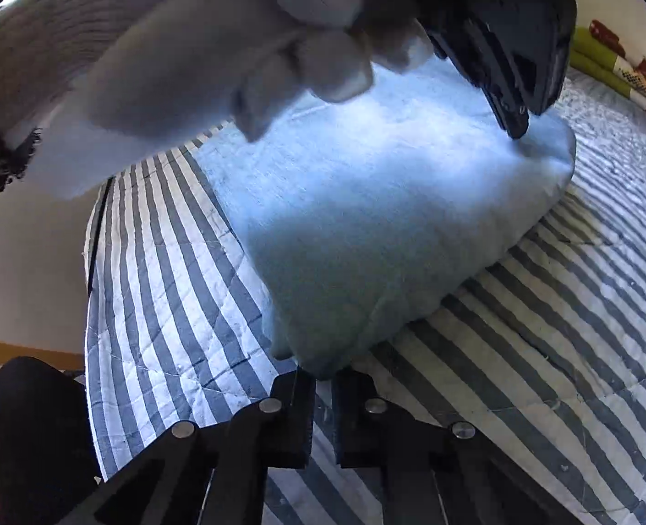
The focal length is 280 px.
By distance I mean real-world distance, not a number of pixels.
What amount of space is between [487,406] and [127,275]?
0.279m

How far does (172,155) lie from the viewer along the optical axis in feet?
1.138

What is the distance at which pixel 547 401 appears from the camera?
92mm

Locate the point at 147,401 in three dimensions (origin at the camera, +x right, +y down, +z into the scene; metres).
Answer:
(-0.109, 0.085, 0.135)

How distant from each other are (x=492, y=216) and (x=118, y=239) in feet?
1.102

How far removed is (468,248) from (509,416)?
0.086 m

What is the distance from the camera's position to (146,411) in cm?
13.0

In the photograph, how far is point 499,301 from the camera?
12.9cm

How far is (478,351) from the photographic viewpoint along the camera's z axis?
11.7cm

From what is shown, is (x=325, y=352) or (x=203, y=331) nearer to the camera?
(x=325, y=352)

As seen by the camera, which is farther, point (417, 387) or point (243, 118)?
point (417, 387)

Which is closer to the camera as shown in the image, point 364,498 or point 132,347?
point 364,498

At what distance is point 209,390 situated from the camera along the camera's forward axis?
13.6 centimetres

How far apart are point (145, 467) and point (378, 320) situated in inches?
4.05

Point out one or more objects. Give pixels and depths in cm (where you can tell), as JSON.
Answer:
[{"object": "quilt", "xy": [161, 303], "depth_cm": 18.1}, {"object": "jeans", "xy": [390, 215]}]

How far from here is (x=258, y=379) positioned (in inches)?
5.34

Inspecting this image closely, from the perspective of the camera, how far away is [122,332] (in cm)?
17.1

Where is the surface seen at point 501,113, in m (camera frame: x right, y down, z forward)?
(0.117, -0.100, 0.140)
